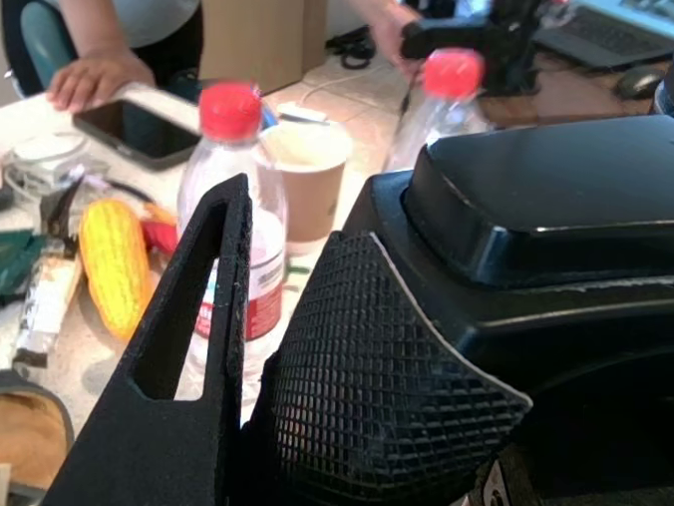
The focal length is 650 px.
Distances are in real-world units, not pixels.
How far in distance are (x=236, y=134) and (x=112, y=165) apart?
14.86 inches

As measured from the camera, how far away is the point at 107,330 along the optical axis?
0.47 metres

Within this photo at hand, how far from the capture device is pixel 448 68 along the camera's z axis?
392 millimetres

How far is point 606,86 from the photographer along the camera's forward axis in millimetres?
1142

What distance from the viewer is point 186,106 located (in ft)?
2.57

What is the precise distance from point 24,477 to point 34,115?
1.716 feet

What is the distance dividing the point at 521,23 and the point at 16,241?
76.9 centimetres

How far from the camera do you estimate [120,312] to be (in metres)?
0.45

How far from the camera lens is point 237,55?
2345mm

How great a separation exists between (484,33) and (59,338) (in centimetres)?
74.3

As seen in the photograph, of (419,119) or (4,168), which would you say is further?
(4,168)

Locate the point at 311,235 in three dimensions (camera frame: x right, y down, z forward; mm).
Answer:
(-22, -15, 551)

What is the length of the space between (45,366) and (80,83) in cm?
47.3

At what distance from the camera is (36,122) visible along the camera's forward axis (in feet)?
2.37

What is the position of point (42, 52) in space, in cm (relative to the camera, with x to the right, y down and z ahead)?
(-48.8, -33.2, 103.4)

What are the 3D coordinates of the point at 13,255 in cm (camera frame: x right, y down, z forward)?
(-25.3, 0.3, 48.9)

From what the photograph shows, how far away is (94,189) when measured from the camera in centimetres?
55.5

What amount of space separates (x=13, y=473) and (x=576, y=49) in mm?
1182

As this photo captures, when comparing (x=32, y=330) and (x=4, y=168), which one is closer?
(x=32, y=330)

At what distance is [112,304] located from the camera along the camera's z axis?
0.45 m
